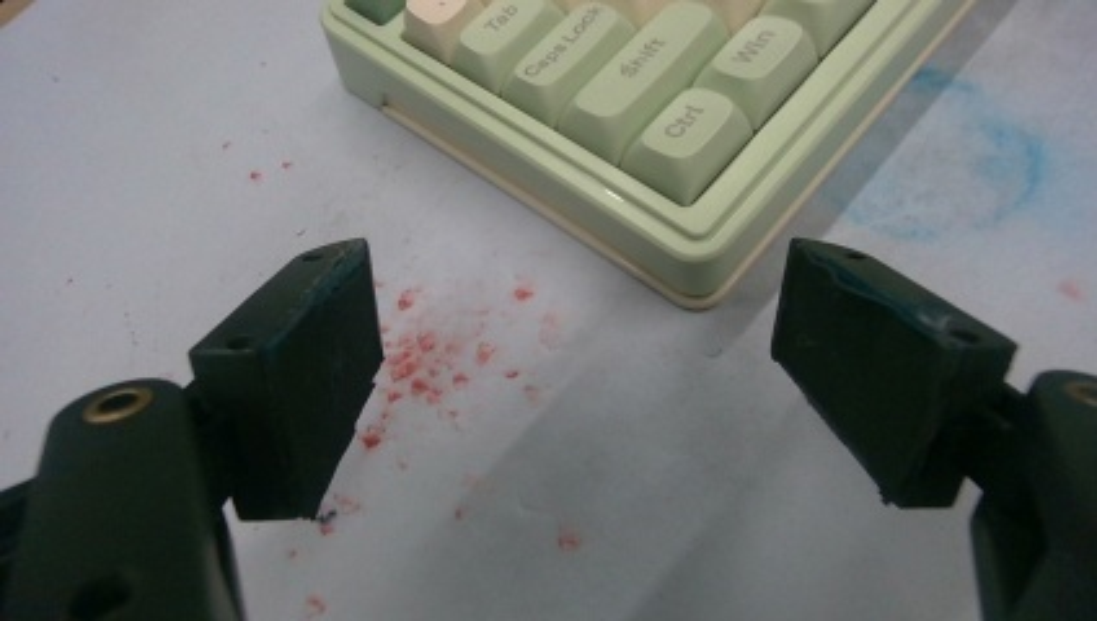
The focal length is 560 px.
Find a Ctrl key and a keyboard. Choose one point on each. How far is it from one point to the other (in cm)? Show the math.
Ctrl key: at (694, 135), depth ≈ 11.1 cm
Keyboard: at (661, 117), depth ≈ 11.5 cm
Difference across the image ≈ 0.8 cm
Depth difference = 11.5 - 11.1 = 0.4 cm
Distance = √(difference across the image² + depth difference²) = √(0.8² + 0.4²) = 0.9 cm
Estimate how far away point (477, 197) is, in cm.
15.7
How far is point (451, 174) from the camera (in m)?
0.163
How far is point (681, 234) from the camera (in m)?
0.112
